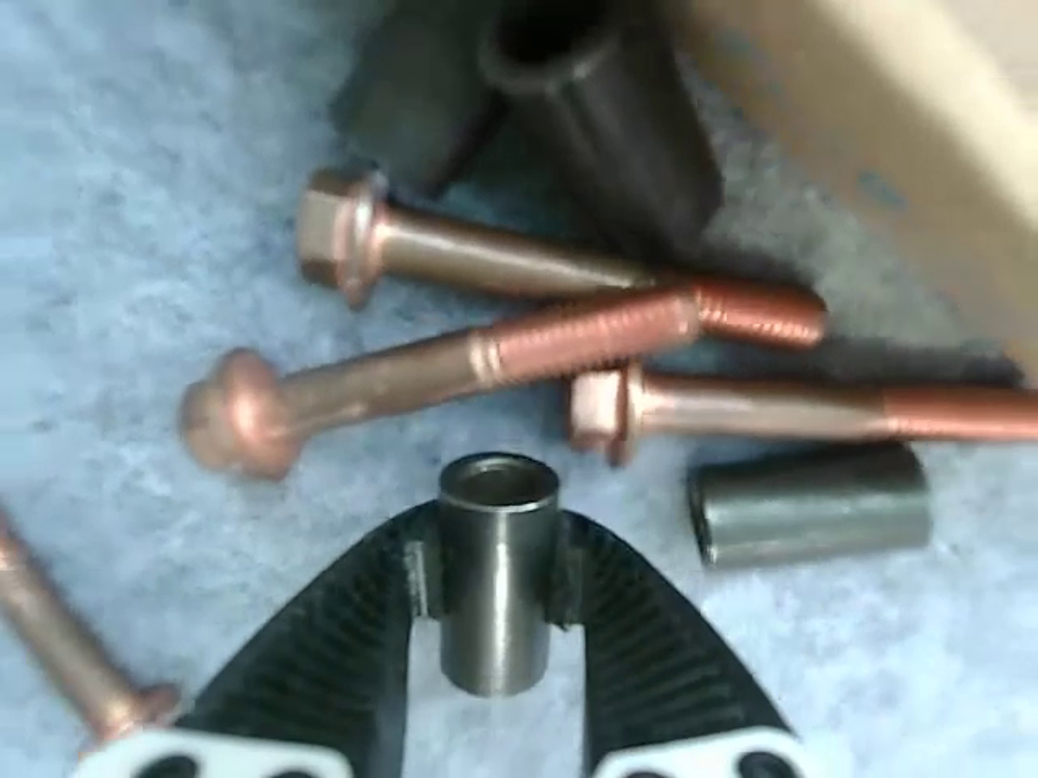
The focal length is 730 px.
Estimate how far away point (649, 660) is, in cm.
9.0
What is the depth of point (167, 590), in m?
0.134
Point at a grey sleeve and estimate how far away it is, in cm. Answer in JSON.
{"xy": [811, 503], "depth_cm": 11.6}
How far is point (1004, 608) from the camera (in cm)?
13.5
